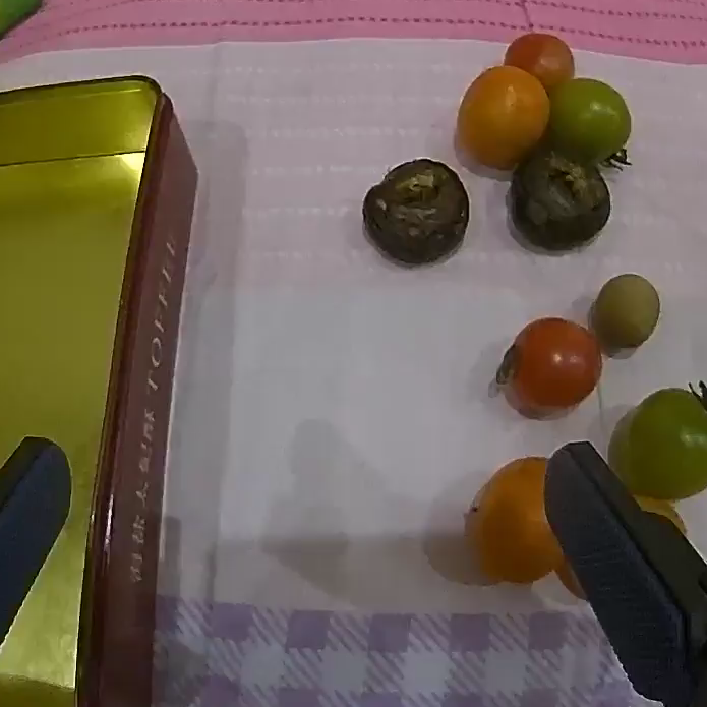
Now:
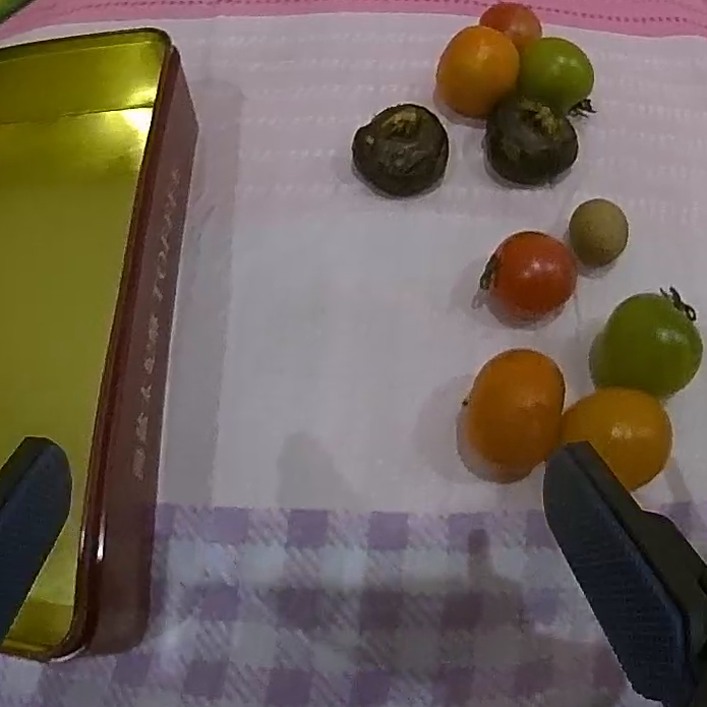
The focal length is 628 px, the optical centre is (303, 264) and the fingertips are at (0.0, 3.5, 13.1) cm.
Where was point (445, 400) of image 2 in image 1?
[455, 497]
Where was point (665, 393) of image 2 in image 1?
[687, 495]
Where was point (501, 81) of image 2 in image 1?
[528, 133]
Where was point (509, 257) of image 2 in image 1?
[529, 349]
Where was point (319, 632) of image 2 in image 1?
out of view
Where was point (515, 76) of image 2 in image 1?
[544, 126]
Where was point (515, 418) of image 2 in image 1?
[525, 539]
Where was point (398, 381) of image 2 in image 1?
[407, 477]
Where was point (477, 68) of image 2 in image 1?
[503, 119]
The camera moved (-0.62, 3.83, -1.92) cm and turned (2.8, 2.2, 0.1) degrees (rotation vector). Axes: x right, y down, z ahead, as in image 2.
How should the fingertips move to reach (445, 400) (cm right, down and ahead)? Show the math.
In image 1: (455, 497)
Lens distortion: too large to triangulate
Depth by eye ≈ 20.5 cm
Right of the camera ≈ 4.8 cm
Down from the camera ≈ 4.6 cm
From the fingertips = (right, down, depth) - fingertips = (4.8, 4.6, 20.5) - (0.0, 3.5, 13.1) = (4.8, 1.1, 7.4) cm
Between the fingers? no
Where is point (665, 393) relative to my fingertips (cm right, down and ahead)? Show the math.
In image 1: (687, 495)
Lens distortion: too large to triangulate
Depth by eye ≈ 18.2 cm
Right of the camera ≈ 12.1 cm
Down from the camera ≈ 4.3 cm
From the fingertips = (right, down, depth) - fingertips = (12.1, 4.3, 18.2) - (0.0, 3.5, 13.1) = (12.1, 0.8, 5.1) cm
Between the fingers? no
